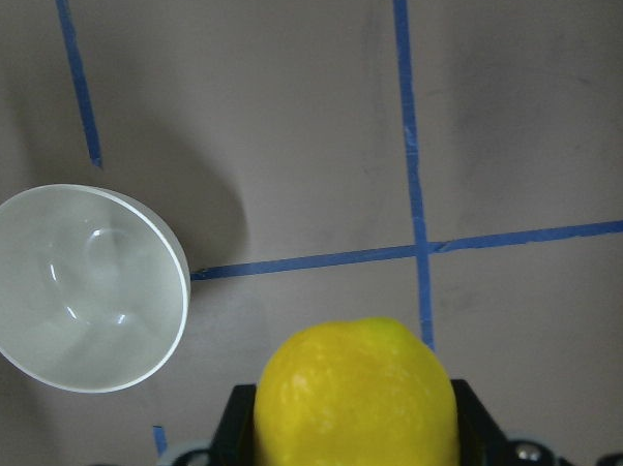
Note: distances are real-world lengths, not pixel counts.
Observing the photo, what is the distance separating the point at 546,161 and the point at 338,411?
0.32 meters

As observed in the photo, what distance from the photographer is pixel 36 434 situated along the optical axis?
441mm

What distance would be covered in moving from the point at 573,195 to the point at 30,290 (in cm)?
42.8

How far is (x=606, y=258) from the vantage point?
1.267ft

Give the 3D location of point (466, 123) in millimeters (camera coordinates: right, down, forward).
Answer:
(117, -83, 364)

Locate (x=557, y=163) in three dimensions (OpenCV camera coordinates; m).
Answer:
(0.189, -0.053, 0.369)

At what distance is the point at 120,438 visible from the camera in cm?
44.0

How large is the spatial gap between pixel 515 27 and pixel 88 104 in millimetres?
323

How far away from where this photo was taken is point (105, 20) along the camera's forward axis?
35.3 cm

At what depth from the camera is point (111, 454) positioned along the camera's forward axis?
1.456ft

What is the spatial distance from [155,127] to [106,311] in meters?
0.16

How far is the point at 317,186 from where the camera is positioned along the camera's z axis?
378 mm

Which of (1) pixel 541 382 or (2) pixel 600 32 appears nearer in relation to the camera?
(2) pixel 600 32

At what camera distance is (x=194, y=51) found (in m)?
0.36

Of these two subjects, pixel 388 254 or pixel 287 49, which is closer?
pixel 287 49

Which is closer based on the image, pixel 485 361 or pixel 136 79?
pixel 136 79

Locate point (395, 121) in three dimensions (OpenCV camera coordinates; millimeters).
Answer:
(64, -85, 365)

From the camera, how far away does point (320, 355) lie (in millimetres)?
136

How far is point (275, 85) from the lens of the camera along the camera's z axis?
1.183 feet

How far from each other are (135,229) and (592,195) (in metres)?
0.36

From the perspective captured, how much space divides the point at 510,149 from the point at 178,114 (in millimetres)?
255
